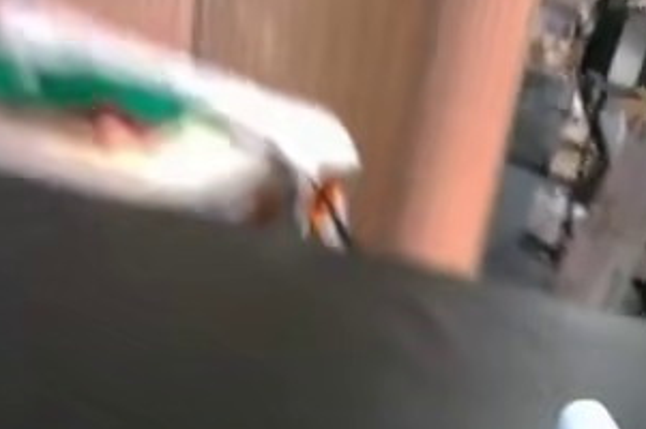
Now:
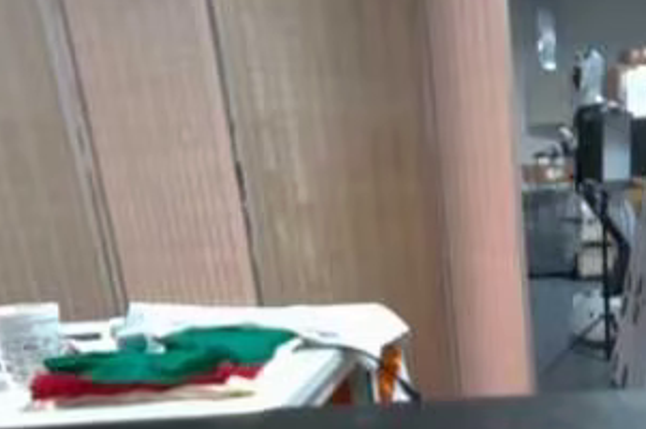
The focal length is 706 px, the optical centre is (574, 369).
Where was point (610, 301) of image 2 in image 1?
[574, 209]
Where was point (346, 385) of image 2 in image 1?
[268, 202]
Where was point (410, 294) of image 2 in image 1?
[372, 126]
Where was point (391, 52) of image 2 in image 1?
out of view
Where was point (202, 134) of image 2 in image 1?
out of view
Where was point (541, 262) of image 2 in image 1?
[513, 146]
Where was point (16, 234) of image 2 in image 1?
out of view
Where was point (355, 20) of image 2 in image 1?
out of view
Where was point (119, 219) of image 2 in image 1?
out of view
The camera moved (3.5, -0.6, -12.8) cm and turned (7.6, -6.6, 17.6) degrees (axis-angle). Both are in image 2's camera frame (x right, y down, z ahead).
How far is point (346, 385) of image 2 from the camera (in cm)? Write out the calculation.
Match in image 1: (268, 202)
Lens distortion: small
With the camera's turn undone = (268, 202) rotated by (-7.6, 6.6, -17.6) degrees = (343, 384)
Disparity in x = 343 − 346 = -3 px, too small to triangulate
Estimated depth ≈ 123.6 cm
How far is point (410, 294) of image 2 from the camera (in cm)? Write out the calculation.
Match in image 1: (372, 126)
Lens distortion: small
With the camera's turn undone = (372, 126) rotated by (-7.6, 6.6, -17.6) degrees = (415, 286)
Disparity in y = 286 − 294 = -8 px, too small to triangulate
Estimated depth ≈ 197.6 cm
